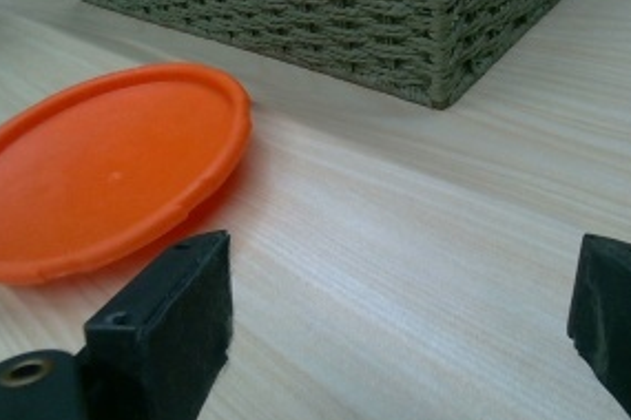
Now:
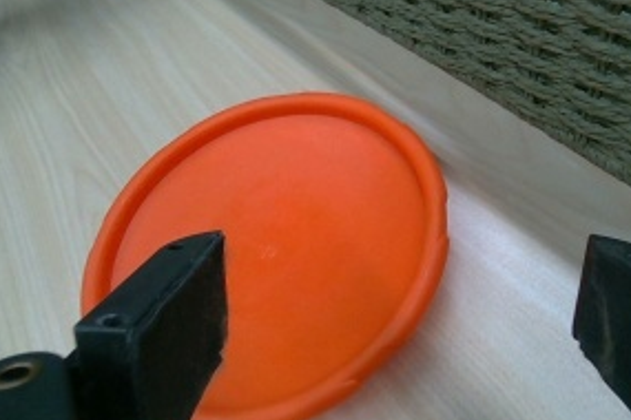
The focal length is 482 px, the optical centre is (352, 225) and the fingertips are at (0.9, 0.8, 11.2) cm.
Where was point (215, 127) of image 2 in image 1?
[56, 103]
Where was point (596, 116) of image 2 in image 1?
[349, 42]
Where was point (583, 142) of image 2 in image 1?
[350, 70]
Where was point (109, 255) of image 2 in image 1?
out of view
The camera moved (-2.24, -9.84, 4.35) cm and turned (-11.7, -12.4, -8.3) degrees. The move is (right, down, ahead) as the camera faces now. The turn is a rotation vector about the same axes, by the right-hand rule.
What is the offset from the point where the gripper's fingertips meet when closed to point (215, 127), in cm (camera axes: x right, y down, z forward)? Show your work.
Same point in image 1: (56, 103)
Lens distortion: small
Corrected for the turn = (56, 103) rotated by (11.7, 12.4, 8.3) degrees = (194, -25)
Parallax in y = -25 - 127 = -152 px
Pixels from centre = -25 - 225 = -250 px
Depth = (focal length × move down - pixels from centre × move ahead) / parallax = (482 × (-9.84) - (-250) × 4.35) / (-152) = (-4742.88 - (-1087.5)) / (-152) = -3655.38 / (-152) = 24.0 cm
Right of the camera = (x - centre x) × depth / focal length = (215 - 352) × 24.0 / 482 = -6.8 cm
Down from the camera = (y - centre y) × depth / focal length = (127 - 225) × 24.0 / 482 = -4.9 cm
Offset = (right, down, depth) - fingertips = (-6.8, -4.9, 24.0) - (0.9, 0.8, 11.2) = (-7.7, -5.7, 12.8) cm
If I closed now, would that point be between the fingertips? no
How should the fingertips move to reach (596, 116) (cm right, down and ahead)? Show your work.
Same point in image 1: (349, 42)
Lens distortion: small
Corrected for the turn = (349, 42) rotated by (11.7, 12.4, 8.3) degrees = (499, -80)
Parallax in y = -80 - 116 = -196 px
Pixels from centre = -80 - 225 = -305 px
Depth = (focal length × move down - pixels from centre × move ahead) / parallax = (482 × (-9.84) - (-305) × 4.35) / (-196) = (-4742.88 - (-1326.75)) / (-196) = -3416.13 / (-196) = 17.4 cm
Right of the camera = (x - centre x) × depth / focal length = (596 - 352) × 17.4 / 482 = 8.8 cm
Down from the camera = (y - centre y) × depth / focal length = (116 - 225) × 17.4 / 482 = -3.9 cm
Offset = (right, down, depth) - fingertips = (8.8, -3.9, 17.4) - (0.9, 0.8, 11.2) = (7.9, -4.7, 6.2) cm
If I closed now, would that point be between the fingertips? no
